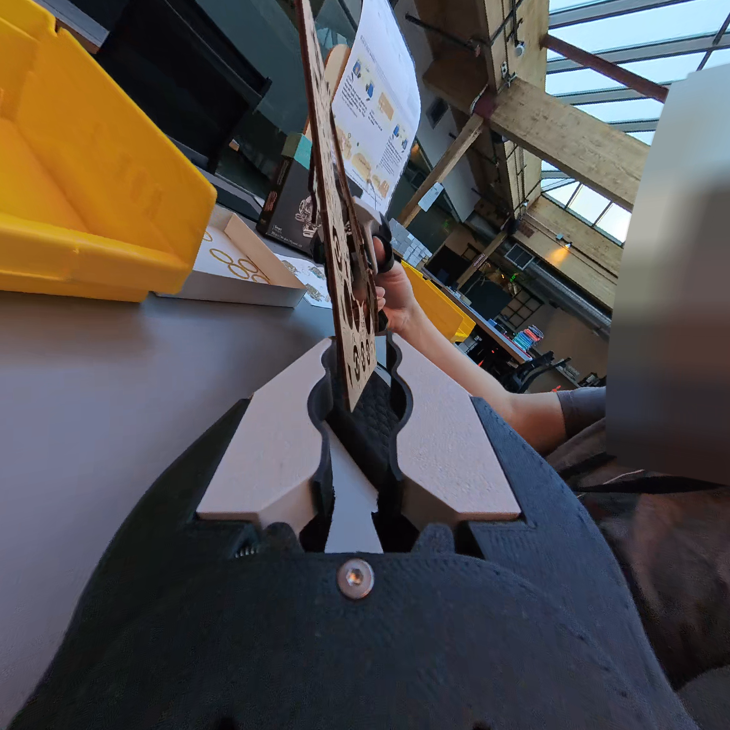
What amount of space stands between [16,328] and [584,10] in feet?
21.52

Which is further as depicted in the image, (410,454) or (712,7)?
(712,7)

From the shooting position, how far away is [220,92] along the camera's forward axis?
1.10 meters

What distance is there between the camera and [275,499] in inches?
2.60

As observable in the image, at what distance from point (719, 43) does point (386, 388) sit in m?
6.97

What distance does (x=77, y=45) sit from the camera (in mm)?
251

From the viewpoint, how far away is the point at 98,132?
0.24m

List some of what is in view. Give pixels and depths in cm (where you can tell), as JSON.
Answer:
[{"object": "grey table", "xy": [138, 375], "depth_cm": 18.7}, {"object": "printed instruction sheet", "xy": [379, 107], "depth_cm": 66.9}, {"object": "thin laser-cut wooden sheet", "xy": [322, 118]}, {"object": "black box", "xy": [284, 205], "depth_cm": 54.5}, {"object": "yellow bin", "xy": [99, 178], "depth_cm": 24.4}]

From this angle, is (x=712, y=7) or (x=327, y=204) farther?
(x=712, y=7)

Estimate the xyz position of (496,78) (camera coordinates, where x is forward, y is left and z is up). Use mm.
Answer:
(4092, -1755, 3822)

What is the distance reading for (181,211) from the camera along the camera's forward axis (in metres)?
0.21

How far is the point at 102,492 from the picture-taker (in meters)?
0.13

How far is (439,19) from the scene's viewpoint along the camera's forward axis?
4.28m

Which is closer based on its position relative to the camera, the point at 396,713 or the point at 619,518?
the point at 396,713

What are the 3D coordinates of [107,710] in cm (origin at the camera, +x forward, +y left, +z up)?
(3.8, 3.2, -4.3)

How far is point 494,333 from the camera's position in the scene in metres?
1.96

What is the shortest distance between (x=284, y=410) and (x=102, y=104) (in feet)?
1.04

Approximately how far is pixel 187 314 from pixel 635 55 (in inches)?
276.59
